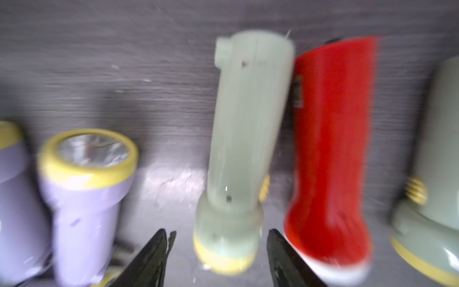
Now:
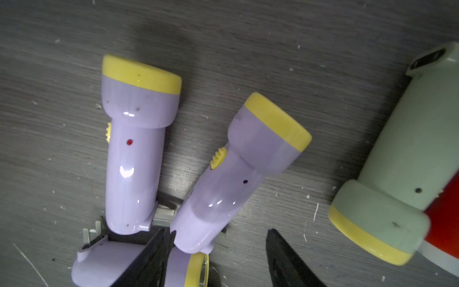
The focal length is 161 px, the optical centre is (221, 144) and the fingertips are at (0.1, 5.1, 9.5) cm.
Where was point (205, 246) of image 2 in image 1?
[95, 276]
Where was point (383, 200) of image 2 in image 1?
[207, 212]
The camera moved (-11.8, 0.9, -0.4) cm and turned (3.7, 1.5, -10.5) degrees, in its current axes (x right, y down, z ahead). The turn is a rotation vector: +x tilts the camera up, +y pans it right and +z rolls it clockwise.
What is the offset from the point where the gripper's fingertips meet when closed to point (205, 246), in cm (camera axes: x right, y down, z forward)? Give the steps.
In image 1: (95, 276)
Lens distortion: small
Corrected for the turn = (95, 276) rotated by (-3.7, -1.5, 10.5) degrees = (56, 270)
Shift in x = 56 - 205 = -149 px
Pixels from centre = 56 - 221 = -165 px
Depth = (focal length * move right - pixels from centre * move ahead) / shift = (161 * (-11.8) - (-165) * (-0.4)) / (-149) = (-1899.8 - 66) / (-149) = -1965.8 / (-149) = 13.2 cm
Right of the camera ≈ -1.3 cm
Down from the camera ≈ 7.8 cm
Offset = (right, down, depth) - fingertips = (-1.3, 7.8, 13.2) - (0.1, 5.1, 9.5) = (-1.4, 2.7, 3.7) cm
Is that point where the fingertips would close? no
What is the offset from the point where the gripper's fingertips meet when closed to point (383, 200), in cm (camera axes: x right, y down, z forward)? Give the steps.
In image 1: (207, 212)
Lens distortion: small
Corrected for the turn = (207, 212) rotated by (-3.7, -1.5, 10.5) degrees = (189, 221)
Shift in x = 189 - 383 = -194 px
Pixels from centre = 189 - 221 = -32 px
Depth = (focal length * move right - pixels from centre * move ahead) / shift = (161 * (-11.8) - (-32) * (-0.4)) / (-194) = (-1899.8 - 12.8) / (-194) = -1912.6 / (-194) = 9.9 cm
Right of the camera ≈ 10.1 cm
Down from the camera ≈ 3.2 cm
Offset = (right, down, depth) - fingertips = (10.1, 3.2, 9.9) - (0.1, 5.1, 9.5) = (10.0, -1.9, 0.4) cm
Is that point where the fingertips would close? no
